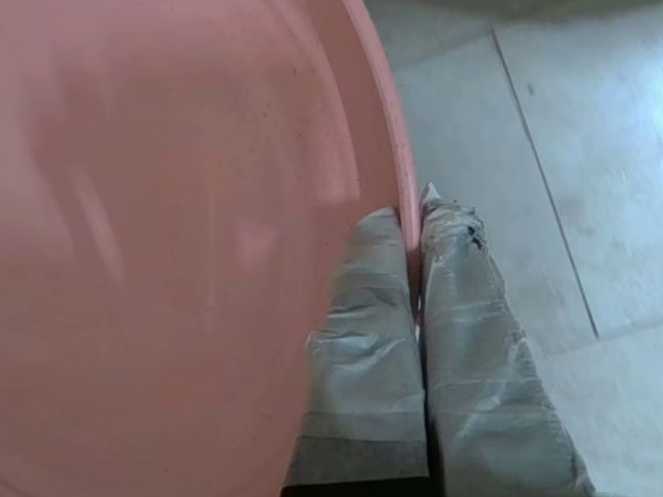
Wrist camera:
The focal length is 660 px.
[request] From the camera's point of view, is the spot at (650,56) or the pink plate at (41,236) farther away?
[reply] the spot at (650,56)
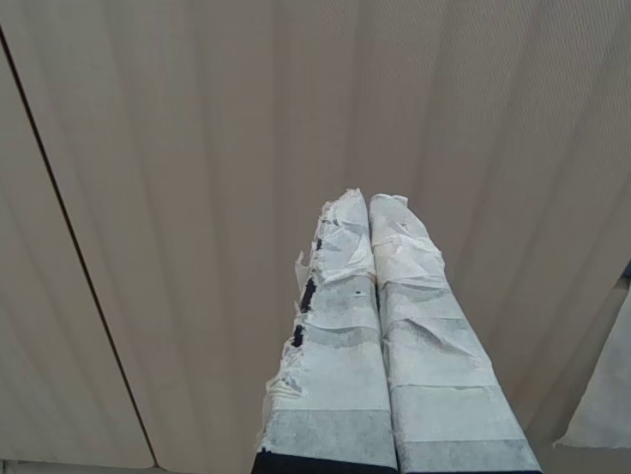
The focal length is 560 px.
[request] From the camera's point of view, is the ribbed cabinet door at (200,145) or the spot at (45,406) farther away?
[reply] the spot at (45,406)
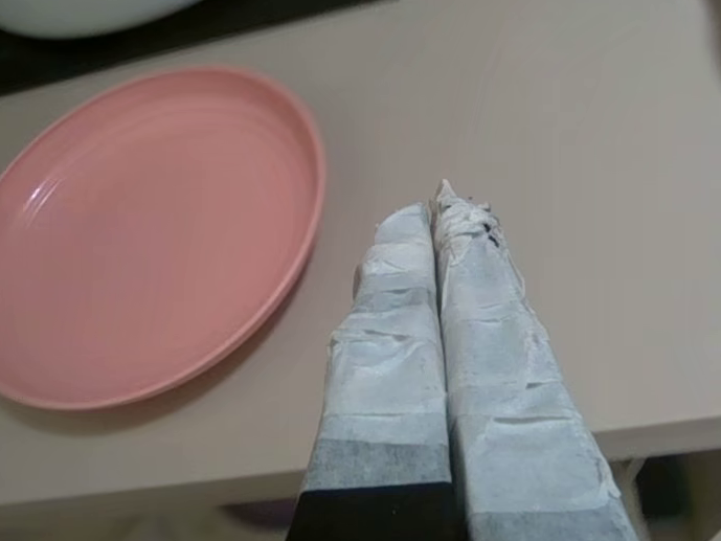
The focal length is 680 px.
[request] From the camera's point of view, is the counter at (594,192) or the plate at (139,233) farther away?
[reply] the plate
